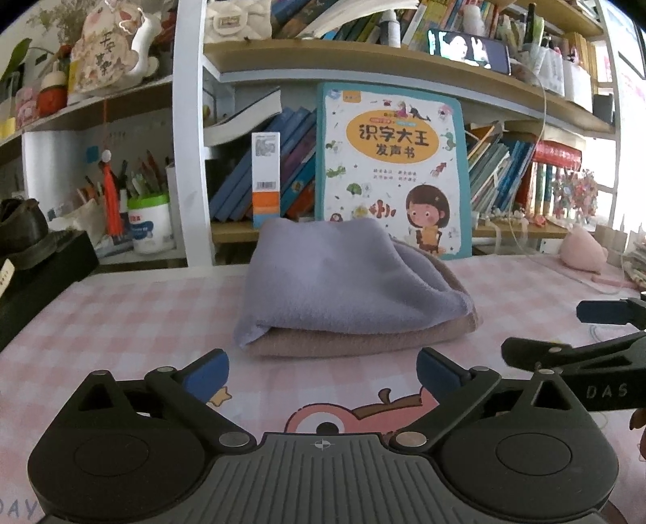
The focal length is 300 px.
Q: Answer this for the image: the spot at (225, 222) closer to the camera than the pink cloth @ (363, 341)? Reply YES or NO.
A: NO.
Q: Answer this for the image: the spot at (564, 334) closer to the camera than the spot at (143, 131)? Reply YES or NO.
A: YES.
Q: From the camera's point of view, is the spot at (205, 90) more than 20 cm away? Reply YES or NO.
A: YES.
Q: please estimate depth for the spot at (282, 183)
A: 47.0 cm.
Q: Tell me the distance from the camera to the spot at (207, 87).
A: 44.3 cm.
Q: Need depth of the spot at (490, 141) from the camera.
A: 48.4 cm.
